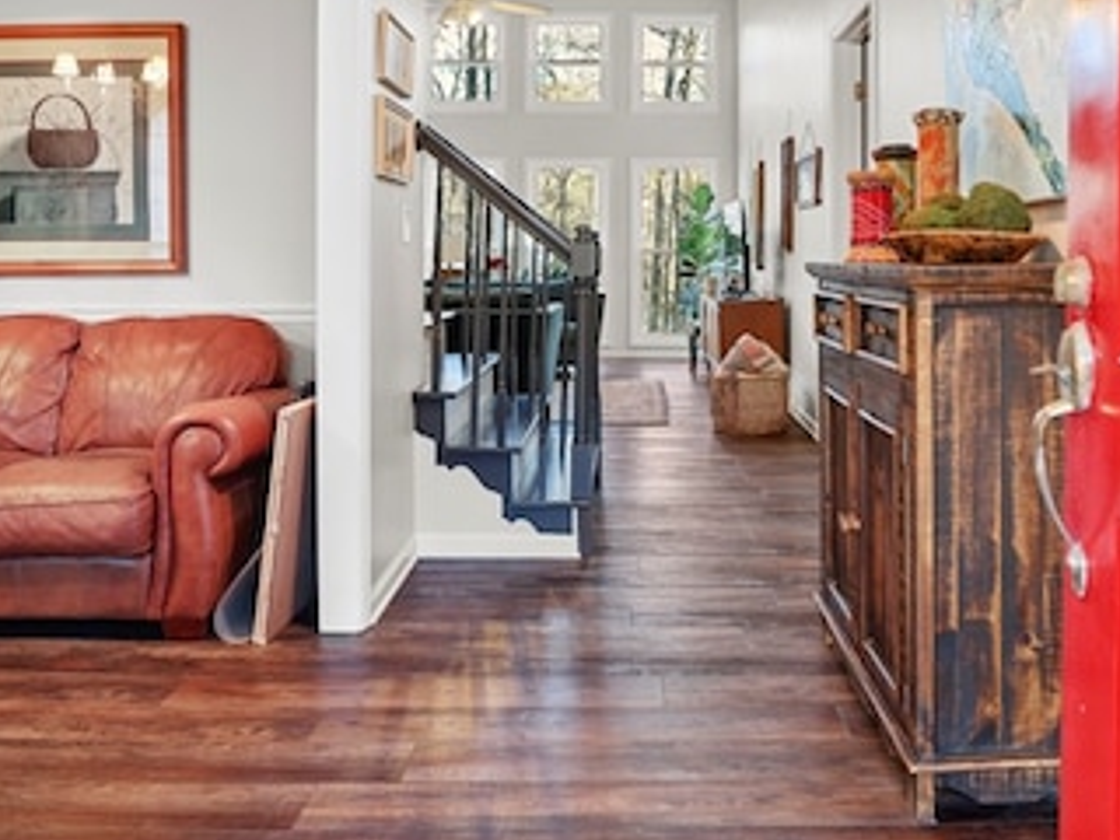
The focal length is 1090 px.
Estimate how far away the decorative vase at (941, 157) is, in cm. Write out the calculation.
Edge pixels: (938, 106), (938, 201)
Real size ≈ 24.8 cm
Size in the image = 201 - 106 = 95 px
Distance = focal length × real size / size in the image = 1090 × 24.8 / 95 = 284.5 cm
